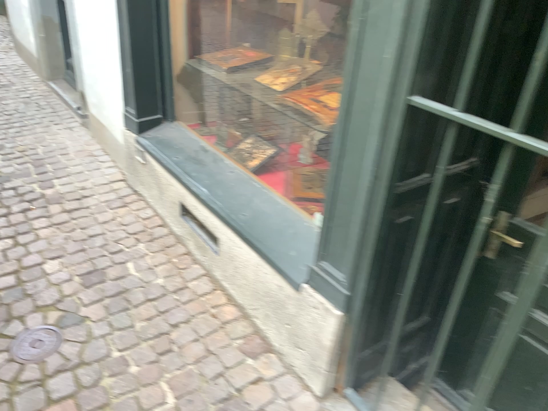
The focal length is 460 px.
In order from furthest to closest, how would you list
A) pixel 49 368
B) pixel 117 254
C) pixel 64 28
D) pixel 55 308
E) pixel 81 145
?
pixel 64 28 → pixel 81 145 → pixel 117 254 → pixel 55 308 → pixel 49 368

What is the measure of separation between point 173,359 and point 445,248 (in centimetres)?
113

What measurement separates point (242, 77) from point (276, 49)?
489 mm

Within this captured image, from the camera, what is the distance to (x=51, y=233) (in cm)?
237

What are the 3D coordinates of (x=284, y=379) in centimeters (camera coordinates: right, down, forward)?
(6, 63, 165)

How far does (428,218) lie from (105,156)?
2432 millimetres

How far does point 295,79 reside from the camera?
212cm

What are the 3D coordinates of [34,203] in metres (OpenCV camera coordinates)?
(-1.34, -0.01, 2.60)

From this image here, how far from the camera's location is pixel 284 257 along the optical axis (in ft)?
5.37

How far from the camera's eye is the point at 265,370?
66.5 inches

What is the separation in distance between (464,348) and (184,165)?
1.50 m

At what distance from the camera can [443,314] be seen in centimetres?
194

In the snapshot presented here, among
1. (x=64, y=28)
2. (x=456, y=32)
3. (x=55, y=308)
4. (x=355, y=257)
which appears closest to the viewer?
(x=456, y=32)

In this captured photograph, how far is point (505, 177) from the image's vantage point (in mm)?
1583

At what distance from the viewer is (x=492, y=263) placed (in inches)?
66.1

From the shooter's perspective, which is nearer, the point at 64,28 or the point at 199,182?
the point at 199,182

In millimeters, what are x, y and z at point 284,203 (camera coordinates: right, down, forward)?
(66, -10, 1964)

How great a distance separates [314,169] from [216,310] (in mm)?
808

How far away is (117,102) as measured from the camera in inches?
105

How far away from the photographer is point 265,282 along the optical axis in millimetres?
1680

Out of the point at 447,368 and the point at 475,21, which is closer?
the point at 475,21

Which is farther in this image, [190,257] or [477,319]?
[190,257]

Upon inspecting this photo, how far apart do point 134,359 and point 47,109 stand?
2.99 meters
